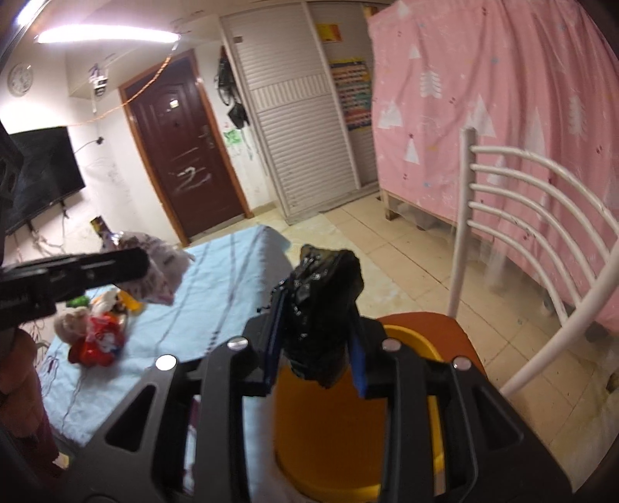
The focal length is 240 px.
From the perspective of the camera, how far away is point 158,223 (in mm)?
2253

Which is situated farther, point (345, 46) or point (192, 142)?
point (192, 142)

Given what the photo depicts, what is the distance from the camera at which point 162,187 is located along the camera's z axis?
7.047ft

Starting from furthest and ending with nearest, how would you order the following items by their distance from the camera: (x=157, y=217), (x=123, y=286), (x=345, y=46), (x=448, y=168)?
1. (x=157, y=217)
2. (x=345, y=46)
3. (x=448, y=168)
4. (x=123, y=286)

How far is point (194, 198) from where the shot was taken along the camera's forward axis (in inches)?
92.08

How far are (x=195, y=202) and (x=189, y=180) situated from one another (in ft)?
0.873

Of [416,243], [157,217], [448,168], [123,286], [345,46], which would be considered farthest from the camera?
[157,217]

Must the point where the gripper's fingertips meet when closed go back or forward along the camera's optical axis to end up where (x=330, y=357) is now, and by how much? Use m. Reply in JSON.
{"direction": "back", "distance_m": 0.029}

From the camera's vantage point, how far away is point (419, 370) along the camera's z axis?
0.063 metres

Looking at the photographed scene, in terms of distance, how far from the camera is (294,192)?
6.662 feet

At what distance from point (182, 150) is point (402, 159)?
211.0 cm

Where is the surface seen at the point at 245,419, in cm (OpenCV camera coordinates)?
(-5.0, 13.0, 13.7)

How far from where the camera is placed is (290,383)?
0.913 ft

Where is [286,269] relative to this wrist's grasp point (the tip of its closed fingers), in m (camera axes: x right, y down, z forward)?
(-0.048, 0.006, 0.272)

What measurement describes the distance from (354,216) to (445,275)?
983mm

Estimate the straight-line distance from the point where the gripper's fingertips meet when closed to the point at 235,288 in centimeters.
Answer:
17.4

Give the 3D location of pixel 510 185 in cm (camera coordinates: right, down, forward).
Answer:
(80.8, -24.1, 70.4)

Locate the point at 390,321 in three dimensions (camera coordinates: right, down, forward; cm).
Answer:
(19.2, 19.5, 55.4)

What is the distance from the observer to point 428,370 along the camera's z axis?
0.224ft

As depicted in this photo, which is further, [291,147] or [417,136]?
[291,147]

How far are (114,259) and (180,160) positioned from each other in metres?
2.568

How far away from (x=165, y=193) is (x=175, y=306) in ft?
8.088

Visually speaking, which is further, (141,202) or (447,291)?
(141,202)

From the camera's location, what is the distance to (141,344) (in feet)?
0.729

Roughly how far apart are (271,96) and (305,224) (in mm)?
1139

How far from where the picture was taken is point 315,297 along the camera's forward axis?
0.095m

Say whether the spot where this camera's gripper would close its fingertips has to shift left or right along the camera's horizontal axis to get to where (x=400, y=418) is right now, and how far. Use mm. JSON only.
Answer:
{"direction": "right", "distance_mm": 21}
